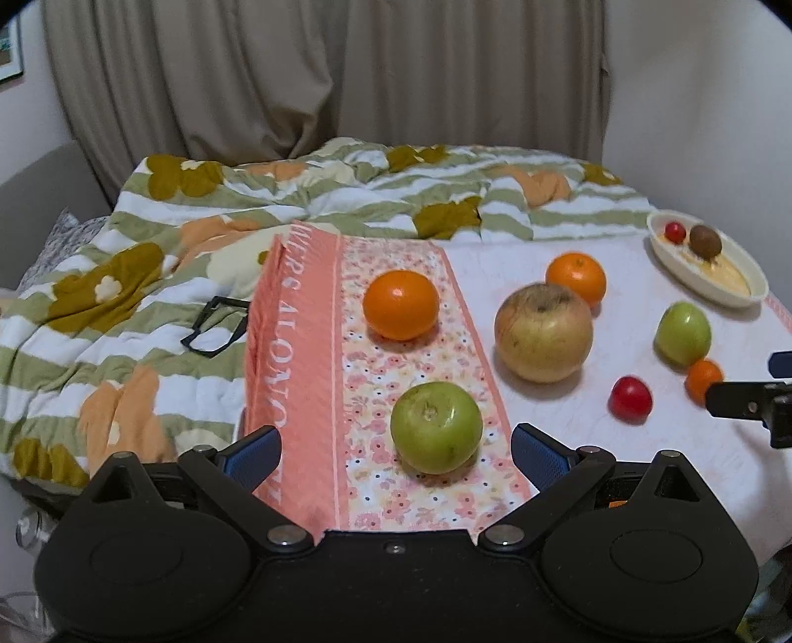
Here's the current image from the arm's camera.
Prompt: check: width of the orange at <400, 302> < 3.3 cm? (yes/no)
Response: No.

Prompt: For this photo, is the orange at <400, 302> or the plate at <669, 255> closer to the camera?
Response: The orange.

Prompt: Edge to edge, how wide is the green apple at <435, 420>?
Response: ~5.0 cm.

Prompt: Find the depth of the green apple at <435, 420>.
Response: ~19.2 cm.

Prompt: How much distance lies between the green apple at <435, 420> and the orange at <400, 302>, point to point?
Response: ~10.8 cm.

